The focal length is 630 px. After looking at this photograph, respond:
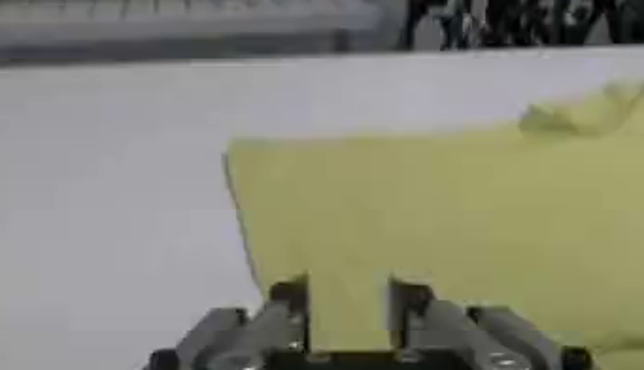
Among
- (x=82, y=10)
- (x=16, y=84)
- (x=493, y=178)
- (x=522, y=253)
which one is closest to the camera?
(x=522, y=253)

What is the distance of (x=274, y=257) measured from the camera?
372 mm

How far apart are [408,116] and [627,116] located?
0.203 meters

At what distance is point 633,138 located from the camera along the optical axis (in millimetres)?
537

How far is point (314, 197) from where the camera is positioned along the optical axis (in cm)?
43.4

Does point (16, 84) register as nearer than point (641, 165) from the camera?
No

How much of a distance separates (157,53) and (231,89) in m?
0.891

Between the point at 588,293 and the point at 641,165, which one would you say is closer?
the point at 588,293

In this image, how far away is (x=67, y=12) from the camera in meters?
1.099

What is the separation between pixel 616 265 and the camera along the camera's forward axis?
0.372 m

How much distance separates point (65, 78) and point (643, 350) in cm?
56.6

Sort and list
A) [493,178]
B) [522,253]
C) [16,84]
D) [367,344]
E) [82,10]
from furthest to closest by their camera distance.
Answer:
1. [82,10]
2. [16,84]
3. [493,178]
4. [522,253]
5. [367,344]

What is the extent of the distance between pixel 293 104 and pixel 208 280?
10.48 inches

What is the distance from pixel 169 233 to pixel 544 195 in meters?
0.260

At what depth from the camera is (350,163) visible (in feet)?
1.586

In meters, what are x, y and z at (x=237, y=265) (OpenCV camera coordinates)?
(-0.050, 0.046, 0.370)

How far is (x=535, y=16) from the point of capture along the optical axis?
1.377 meters

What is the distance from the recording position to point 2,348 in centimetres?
30.5

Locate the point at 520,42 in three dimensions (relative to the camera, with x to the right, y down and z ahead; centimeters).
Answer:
(44.5, -32.1, 138.6)

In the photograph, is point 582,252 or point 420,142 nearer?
point 582,252

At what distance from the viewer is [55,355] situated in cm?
30.1

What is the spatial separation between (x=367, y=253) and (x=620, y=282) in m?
0.144

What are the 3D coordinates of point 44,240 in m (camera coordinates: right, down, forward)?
(-0.172, 0.034, 0.385)
